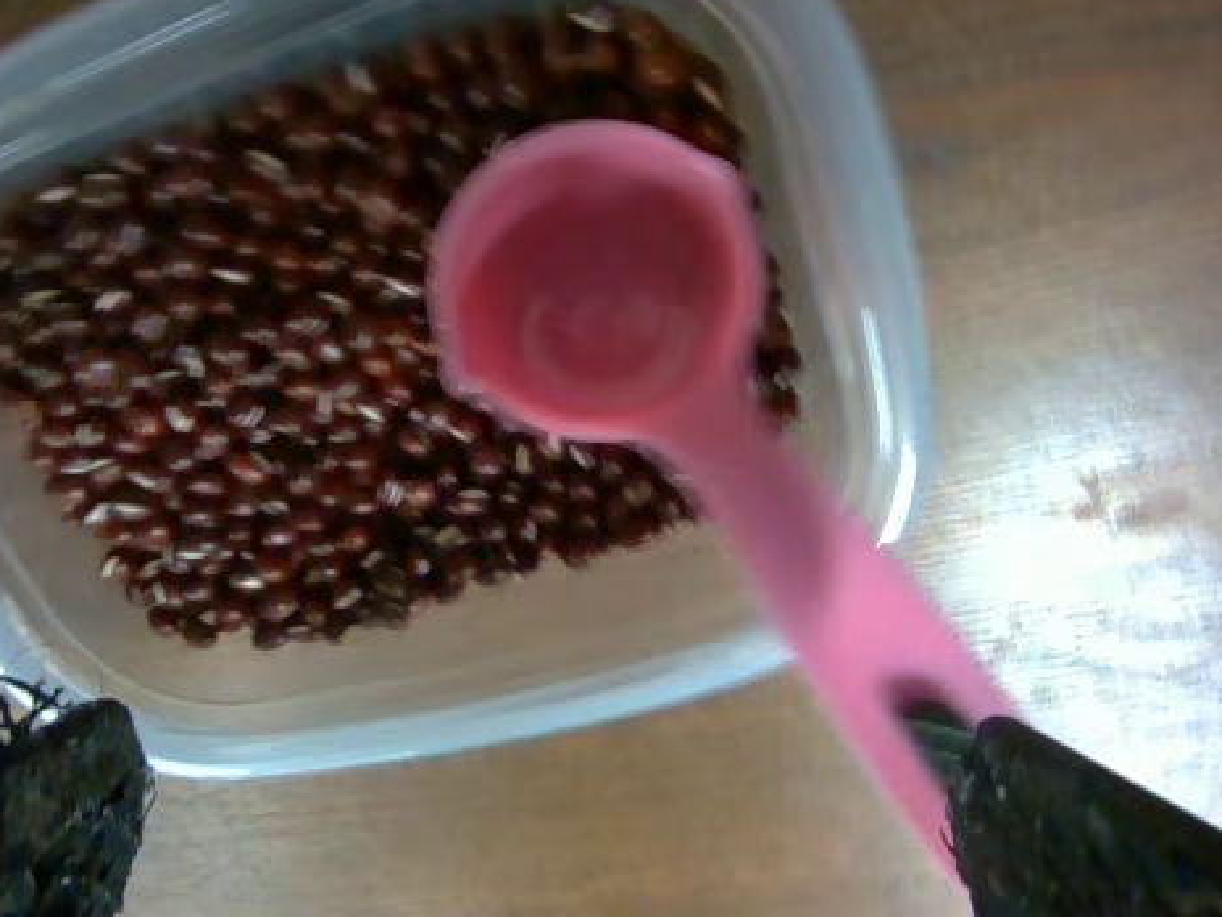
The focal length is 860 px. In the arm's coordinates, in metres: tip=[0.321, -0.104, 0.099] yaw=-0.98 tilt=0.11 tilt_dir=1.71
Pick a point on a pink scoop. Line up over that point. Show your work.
Pink scoop: pixel (599, 262)
Where the gripper would land: (598, 496)
Error right in the image ≈ -0.001 m
Error up in the image ≈ 0.044 m
Image right, in the arm's axes = (cos(yaw), sin(yaw)) = (cos(-0.98), sin(-0.98)) = (0.557, -0.830)
Image up, in the arm's axes = (-sin(yaw), cos(yaw)) = (0.830, 0.557)
Move = error right × image right + error up × image up = -0.001 × (0.557, -0.830) + 0.044 × (0.830, 0.557) = (0.036, 0.025) m
Target = tip + move = (0.321, -0.104) + (0.036, 0.025) = (0.357, -0.079) m
Distance to move = √(0.036² + 0.025²) = 0.044 m
Lined up before the move (within 0.02 m)? 0.044 ≥ 0.02, so no
